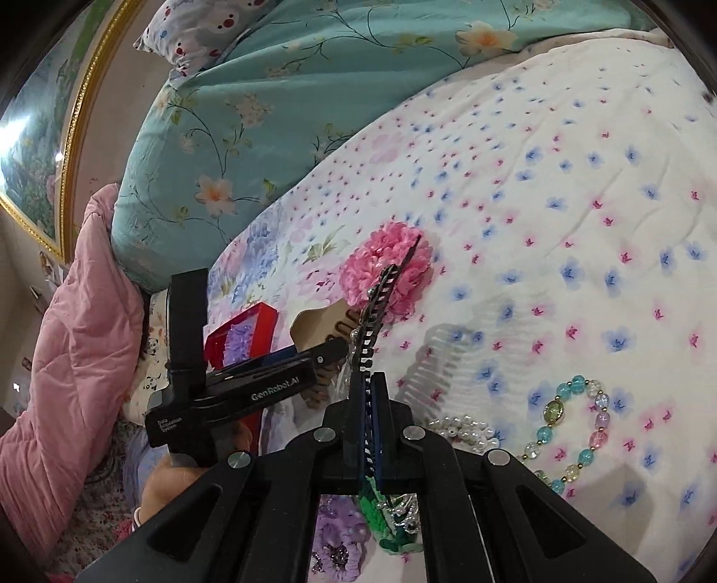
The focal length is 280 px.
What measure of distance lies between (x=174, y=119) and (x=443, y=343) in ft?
1.853

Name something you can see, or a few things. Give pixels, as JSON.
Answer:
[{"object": "pink quilt", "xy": [81, 336]}]

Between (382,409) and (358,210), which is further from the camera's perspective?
(358,210)

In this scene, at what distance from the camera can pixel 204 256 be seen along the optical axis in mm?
607

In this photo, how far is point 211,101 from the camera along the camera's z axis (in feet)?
1.041

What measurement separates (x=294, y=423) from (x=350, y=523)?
125 mm

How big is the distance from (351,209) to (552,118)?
289 mm

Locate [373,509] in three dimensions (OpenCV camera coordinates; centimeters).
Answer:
(0.7, 13.9, 15.5)

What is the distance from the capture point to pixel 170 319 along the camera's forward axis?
14.2 cm

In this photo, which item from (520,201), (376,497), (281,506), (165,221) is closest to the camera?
(281,506)

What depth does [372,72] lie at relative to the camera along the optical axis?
0.308 meters

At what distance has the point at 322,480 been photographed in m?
0.067

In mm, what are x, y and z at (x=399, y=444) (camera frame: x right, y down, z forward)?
(11, 42, 78)

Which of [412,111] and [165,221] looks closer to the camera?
[412,111]

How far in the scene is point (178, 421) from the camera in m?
0.129

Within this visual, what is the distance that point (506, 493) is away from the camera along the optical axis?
5.2 cm

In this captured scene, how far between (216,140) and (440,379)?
0.510m

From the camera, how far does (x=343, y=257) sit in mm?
346
